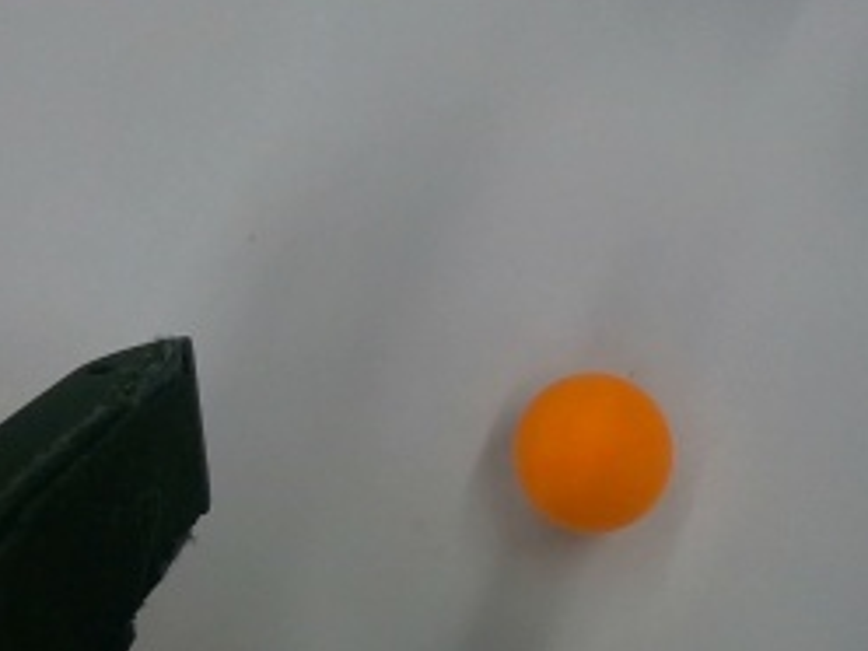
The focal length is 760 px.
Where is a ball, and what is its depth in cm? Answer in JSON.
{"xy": [596, 453], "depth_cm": 18.1}
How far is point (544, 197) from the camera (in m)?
0.24
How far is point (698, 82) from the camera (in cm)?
25.0
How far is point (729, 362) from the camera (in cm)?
22.0
